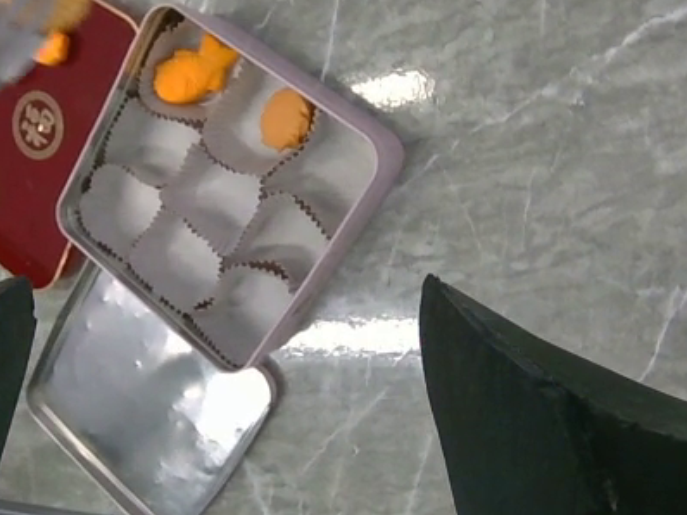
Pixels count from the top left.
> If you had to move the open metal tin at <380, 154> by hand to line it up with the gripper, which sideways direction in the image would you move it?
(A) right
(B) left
B
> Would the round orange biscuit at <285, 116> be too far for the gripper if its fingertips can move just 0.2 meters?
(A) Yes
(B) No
A
